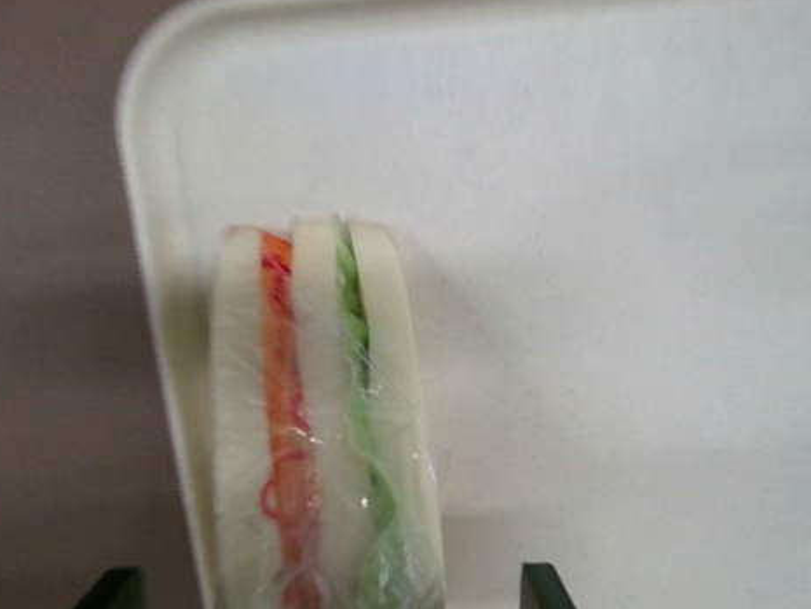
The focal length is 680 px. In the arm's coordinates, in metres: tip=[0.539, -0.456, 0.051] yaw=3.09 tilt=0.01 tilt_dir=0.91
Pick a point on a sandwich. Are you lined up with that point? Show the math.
Sandwich: pixel (321, 501)
Where the gripper would land: (375, 569)
Offset right in the picture ≈ -0.010 m
Offset up in the picture ≈ 0.025 m
Picture right, in the arm's axes = (cos(yaw), sin(yaw)) = (cos(3.09), sin(3.09)) = (-0.999, 0.052)
Picture up, in the arm's axes = (-sin(yaw), cos(yaw)) = (-0.052, -0.999)
Move = offset right × picture right + offset up × picture up = -0.010 × (-0.999, 0.052) + 0.025 × (-0.052, -0.999) = (0.009, -0.025) m
Target = tip + move = (0.539, -0.456) + (0.009, -0.025) = (0.548, -0.481) m
Distance to move = √(0.009² + (-0.025)²) = 0.027 m
Lined up (within 0.02 m)? 0.027 ≥ 0.02, so no
